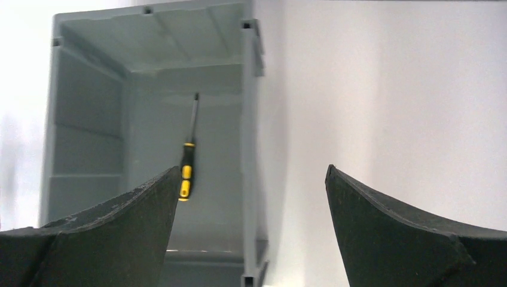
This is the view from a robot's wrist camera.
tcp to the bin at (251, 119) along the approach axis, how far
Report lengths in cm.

14.1 cm.

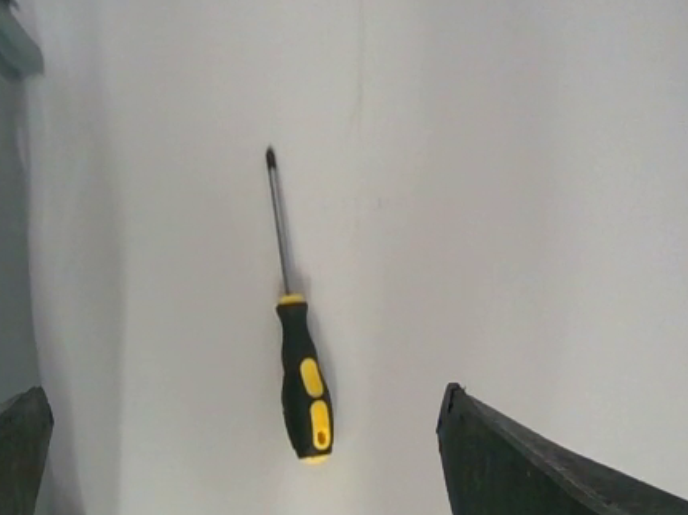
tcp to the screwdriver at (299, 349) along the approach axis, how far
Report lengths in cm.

17.2 cm.

